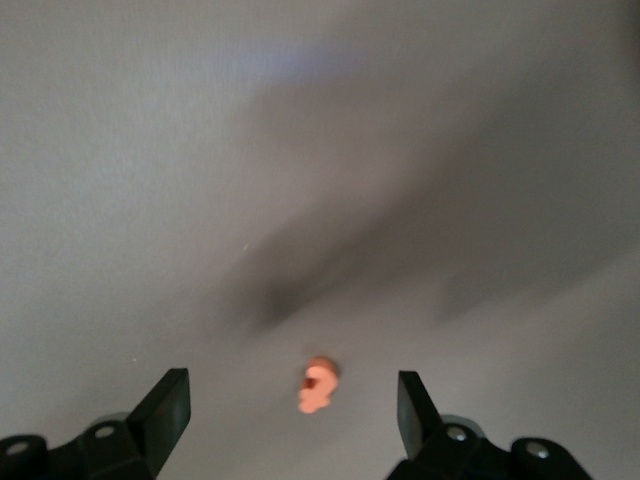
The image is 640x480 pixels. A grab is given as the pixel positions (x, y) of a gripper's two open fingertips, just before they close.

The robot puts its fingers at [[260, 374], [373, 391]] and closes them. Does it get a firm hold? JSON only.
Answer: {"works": true}

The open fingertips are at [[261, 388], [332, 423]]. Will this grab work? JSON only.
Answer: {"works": false, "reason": "slips"}

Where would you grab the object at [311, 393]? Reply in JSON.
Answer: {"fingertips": [[283, 375], [349, 390]]}

